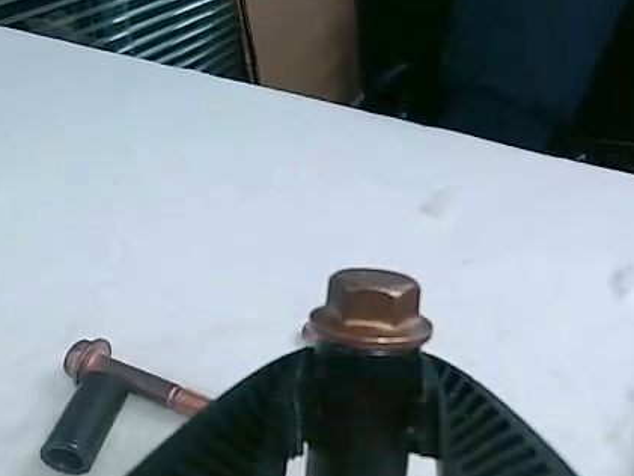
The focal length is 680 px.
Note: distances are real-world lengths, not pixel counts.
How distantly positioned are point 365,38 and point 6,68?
3.306 feet

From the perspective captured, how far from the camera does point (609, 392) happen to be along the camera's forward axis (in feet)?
0.85

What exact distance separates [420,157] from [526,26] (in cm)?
11.5

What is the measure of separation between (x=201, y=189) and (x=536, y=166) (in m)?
0.20

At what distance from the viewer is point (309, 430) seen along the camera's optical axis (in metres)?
0.12

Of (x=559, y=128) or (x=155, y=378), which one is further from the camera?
(x=559, y=128)

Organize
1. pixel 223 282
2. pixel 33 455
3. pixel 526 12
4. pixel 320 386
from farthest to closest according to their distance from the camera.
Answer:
pixel 526 12, pixel 223 282, pixel 33 455, pixel 320 386

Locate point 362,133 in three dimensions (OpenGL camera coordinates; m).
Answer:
(0.029, 0.067, -0.434)

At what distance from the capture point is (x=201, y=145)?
16.56 inches

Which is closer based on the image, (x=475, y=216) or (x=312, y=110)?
(x=475, y=216)

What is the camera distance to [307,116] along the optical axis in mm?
453

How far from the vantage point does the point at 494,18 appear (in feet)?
1.44

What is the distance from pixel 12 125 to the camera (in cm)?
44.3

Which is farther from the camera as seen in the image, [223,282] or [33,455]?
[223,282]

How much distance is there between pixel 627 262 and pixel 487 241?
70 mm

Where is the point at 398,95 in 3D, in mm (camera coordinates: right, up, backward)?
(82, 144, -687)

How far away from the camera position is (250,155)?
0.41 meters

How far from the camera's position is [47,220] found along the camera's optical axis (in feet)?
1.17

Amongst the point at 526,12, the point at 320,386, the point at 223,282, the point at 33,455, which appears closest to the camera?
the point at 320,386

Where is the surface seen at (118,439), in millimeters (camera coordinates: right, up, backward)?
(-69, -70, -245)

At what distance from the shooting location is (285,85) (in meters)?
1.23

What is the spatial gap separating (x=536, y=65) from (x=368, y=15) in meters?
1.01

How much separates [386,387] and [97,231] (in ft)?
0.86
